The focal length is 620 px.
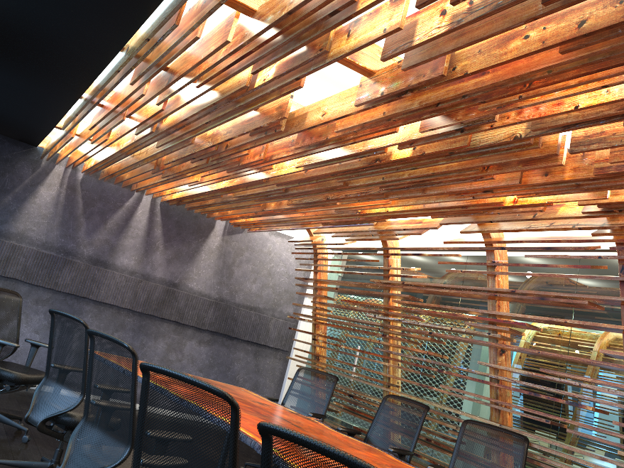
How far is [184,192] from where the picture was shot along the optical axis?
8.48 metres

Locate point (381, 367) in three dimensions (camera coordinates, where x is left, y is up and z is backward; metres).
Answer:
(-0.95, -1.81, -8.89)

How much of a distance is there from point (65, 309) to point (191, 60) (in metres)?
5.90

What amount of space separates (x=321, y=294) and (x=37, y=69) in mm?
5062

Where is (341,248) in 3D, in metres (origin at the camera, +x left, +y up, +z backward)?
(-0.37, -0.18, -8.01)

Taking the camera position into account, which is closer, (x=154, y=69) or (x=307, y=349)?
(x=154, y=69)

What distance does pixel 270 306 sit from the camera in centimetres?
1034

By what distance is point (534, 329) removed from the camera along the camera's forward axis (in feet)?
18.2

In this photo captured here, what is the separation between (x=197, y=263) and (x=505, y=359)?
17.0ft

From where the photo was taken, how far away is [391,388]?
292 inches

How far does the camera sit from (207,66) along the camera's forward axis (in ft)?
12.5

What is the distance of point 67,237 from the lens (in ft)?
28.8

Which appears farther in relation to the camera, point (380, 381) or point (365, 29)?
point (380, 381)

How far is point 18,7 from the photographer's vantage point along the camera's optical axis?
390cm

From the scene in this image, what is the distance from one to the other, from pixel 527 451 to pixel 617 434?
0.83m

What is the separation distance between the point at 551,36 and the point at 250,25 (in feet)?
5.12

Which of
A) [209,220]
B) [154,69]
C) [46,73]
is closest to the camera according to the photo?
[154,69]

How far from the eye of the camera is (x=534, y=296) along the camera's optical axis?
5.53 m

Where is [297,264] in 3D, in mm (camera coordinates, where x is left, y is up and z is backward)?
(252, -500, -10594)

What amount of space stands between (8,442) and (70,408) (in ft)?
5.21

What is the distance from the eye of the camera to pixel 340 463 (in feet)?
5.47

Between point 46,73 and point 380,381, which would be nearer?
point 46,73

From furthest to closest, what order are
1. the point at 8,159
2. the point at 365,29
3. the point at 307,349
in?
1. the point at 307,349
2. the point at 8,159
3. the point at 365,29
